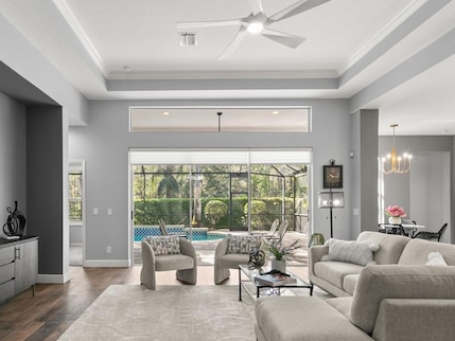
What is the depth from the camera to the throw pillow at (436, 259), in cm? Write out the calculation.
Edge pixels: (425, 263), (447, 264)
True span across the line of sight ≈ 18.9 cm
Apparent span = √((447 − 425)² + (264 − 263)²) = 22 px
Focal length ≈ 380 px
Distance from the camera = focal length × true span ÷ apparent span = 380 × 18.9 ÷ 22 = 326.5 cm
